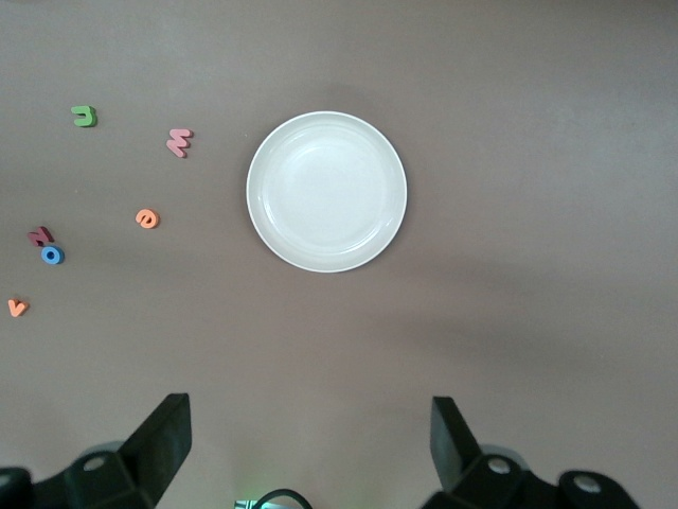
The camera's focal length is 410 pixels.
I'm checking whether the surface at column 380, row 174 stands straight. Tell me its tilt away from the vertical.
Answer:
71°
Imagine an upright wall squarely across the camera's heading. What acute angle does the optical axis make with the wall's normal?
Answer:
76°
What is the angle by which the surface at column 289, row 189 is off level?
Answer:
3°
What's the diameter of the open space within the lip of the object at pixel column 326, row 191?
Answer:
18.1 centimeters
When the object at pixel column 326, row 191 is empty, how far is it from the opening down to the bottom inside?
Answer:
1.6 centimeters
